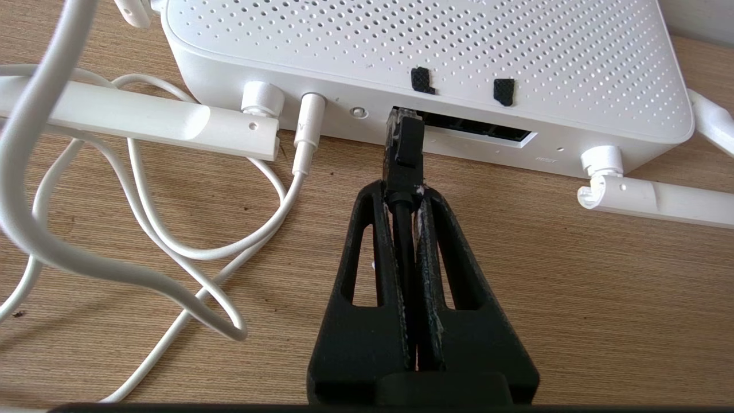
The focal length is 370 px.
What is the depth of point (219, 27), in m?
0.111
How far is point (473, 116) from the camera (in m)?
0.120
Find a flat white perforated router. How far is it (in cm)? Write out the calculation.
Location: (459, 51)
Endpoints: (188, 88), (686, 88)
Span in the image = 686 − 188 = 498 px
True span ≈ 17.9 cm
Depth = focal length × true span / span in the image = 370 × 17.9 / 498 = 13.3 cm
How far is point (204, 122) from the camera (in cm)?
10.9
